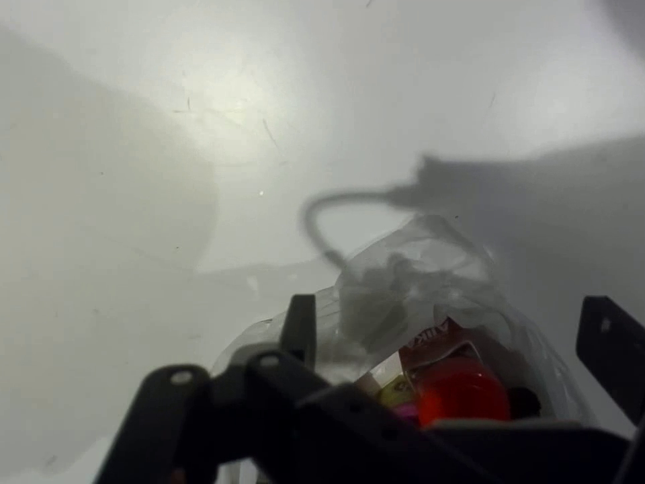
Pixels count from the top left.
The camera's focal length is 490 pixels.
- Estimate the camera's range to the surface at 263,23. A rough figure will do. Don't use digits.
- thirty centimetres
- camera to the surface at 633,311 distance pls
A rough figure will do. Don't use digits.
- thirty-three centimetres
- Estimate the camera's range to the surface at 494,89. A rough figure will do. Don't use digits.
- thirty centimetres
- Need depth of the surface at 21,30 from the camera. A rough figure will do. Don't use digits.
- thirty-one centimetres
- Need depth of the surface at 197,67 from the camera. A rough figure will do. Don't use digits.
- thirty-one centimetres
- How much distance separates the camera from the surface at 621,26? A rough figure will do. Don't use digits.
- twenty-nine centimetres
- the depth at the surface at 67,360? A rough figure will do. Don't use digits.
- thirty-five centimetres
- distance the surface at 494,89 and the surface at 21,30
A rough figure will do. Don't use digits.
- twenty-nine centimetres
